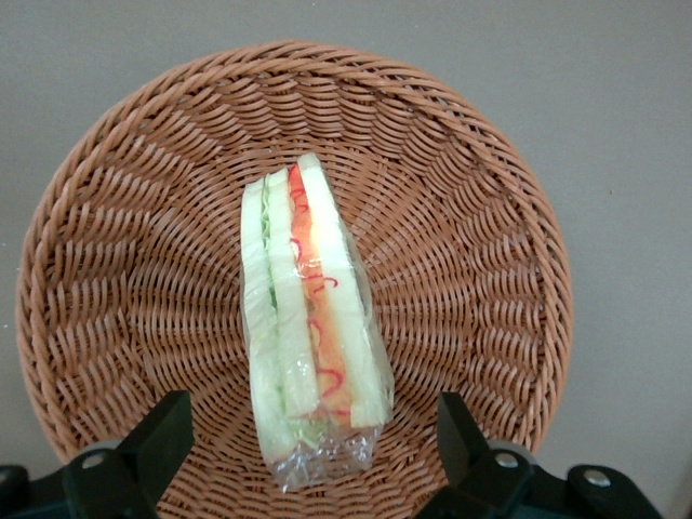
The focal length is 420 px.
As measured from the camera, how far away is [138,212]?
24.6 cm

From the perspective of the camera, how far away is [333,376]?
0.152 meters

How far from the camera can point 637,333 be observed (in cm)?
28.6

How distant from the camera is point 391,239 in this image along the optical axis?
257 mm

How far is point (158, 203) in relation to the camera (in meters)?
0.251

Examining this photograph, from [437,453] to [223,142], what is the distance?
9.00 inches

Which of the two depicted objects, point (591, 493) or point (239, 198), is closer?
point (591, 493)

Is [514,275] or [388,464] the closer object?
[514,275]

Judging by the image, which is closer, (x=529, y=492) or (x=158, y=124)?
(x=529, y=492)

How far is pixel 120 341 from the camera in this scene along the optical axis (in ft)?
0.847

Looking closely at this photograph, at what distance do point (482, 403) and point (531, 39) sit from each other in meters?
0.230

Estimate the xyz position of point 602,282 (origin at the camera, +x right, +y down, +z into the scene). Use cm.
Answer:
(17.2, 1.2, 28.2)

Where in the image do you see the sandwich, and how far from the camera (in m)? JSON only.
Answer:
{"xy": [308, 325], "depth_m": 0.161}

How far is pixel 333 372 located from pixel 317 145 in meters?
0.149

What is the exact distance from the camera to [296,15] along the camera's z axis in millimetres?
258

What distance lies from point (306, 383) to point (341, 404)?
0.57 inches

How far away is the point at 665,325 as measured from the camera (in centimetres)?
28.7

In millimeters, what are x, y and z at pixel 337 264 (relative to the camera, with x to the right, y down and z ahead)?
(-5, 0, 177)
